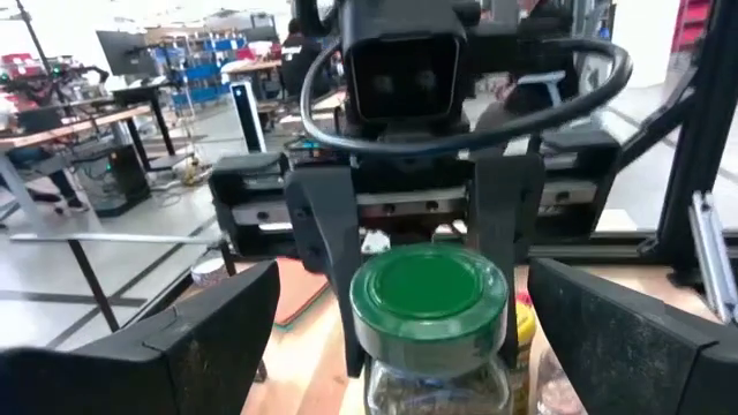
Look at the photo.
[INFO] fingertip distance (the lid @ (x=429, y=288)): 8 mm
